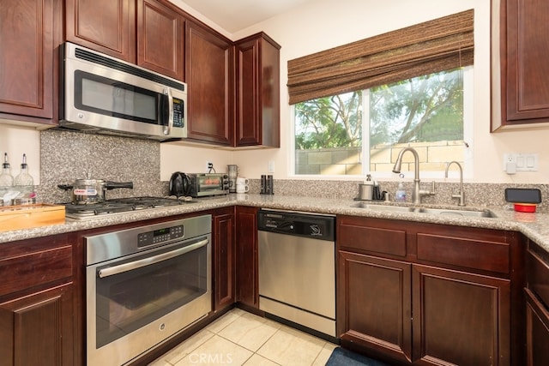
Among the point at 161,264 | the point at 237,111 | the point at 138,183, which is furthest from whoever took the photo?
the point at 237,111

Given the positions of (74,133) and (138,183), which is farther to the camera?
(138,183)

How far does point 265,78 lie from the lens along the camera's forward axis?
236 centimetres

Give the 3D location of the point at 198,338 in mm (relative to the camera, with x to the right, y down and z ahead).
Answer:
(-515, 1053, 1778)

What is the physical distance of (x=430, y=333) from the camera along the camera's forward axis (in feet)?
4.51

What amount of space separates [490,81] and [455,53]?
0.94 feet

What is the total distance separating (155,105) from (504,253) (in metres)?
2.13

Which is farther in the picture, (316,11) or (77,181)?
(316,11)

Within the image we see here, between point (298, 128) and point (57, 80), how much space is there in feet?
5.91

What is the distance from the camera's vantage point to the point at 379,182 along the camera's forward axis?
80.8 inches

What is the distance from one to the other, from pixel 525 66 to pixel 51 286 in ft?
8.19

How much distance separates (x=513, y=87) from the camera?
140 centimetres

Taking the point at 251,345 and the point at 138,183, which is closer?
the point at 251,345

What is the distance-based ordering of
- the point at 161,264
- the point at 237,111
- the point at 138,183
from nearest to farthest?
the point at 161,264, the point at 138,183, the point at 237,111

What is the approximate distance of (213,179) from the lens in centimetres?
231

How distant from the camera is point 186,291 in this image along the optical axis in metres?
1.70

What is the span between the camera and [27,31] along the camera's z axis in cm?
127

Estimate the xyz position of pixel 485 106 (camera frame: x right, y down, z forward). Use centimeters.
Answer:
(138, -50, 172)

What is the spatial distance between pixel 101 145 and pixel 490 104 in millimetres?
2622

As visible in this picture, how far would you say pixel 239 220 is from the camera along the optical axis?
2047mm

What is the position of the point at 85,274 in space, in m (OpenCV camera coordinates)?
(-0.87, 0.42, 1.20)

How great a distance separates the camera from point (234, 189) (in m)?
2.71

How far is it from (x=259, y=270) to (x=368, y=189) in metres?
1.03
